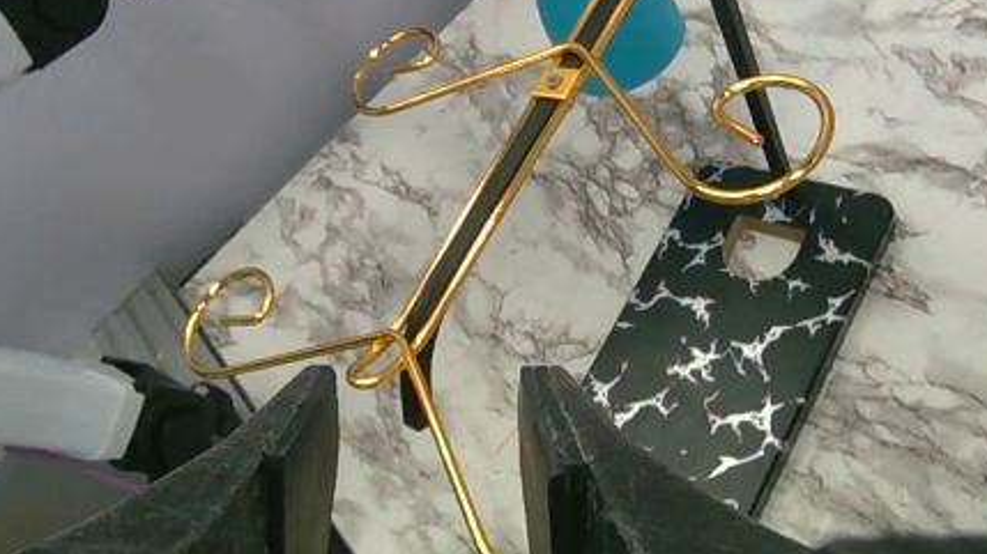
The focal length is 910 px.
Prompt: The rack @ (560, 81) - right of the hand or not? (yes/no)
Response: Yes

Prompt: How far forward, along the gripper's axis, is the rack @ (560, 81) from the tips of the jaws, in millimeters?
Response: About 224 millimeters

